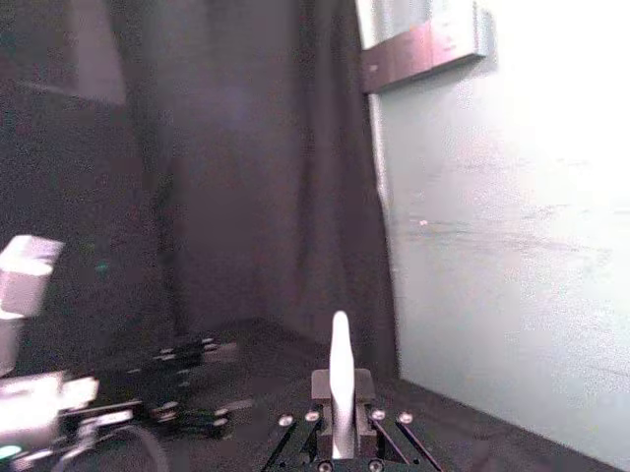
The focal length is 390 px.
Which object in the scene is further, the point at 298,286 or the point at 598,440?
the point at 298,286

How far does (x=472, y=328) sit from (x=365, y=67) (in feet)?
1.97

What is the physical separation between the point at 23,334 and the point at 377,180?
2.482 feet

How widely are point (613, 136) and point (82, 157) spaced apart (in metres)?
0.86

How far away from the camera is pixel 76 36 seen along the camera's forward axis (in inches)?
26.24

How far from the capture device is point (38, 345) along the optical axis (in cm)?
68.8

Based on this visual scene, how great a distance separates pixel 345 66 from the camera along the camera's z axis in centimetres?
85.4

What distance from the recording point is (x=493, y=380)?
76.7 centimetres

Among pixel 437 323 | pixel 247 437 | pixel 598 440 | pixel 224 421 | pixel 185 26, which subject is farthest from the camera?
pixel 437 323

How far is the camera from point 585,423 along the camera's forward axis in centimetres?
64.9

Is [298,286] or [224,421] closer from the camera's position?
[224,421]

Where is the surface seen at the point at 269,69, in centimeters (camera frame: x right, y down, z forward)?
(-9.5, -35.4, 81.4)

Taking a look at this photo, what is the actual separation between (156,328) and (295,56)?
64.3cm

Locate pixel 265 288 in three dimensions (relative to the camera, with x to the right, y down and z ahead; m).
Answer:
(-0.112, 0.118, 0.889)

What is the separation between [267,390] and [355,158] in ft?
1.77

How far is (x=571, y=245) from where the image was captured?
623 millimetres

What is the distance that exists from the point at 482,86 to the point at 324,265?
48.9cm

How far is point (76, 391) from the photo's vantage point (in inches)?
12.98

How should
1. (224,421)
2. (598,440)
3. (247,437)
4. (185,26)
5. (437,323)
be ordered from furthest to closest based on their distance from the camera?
(437,323), (185,26), (598,440), (247,437), (224,421)

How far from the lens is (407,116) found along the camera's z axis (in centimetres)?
82.8

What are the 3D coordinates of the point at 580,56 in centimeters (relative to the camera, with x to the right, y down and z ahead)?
(39.6, -26.9, 57.2)

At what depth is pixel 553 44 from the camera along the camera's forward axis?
596 millimetres
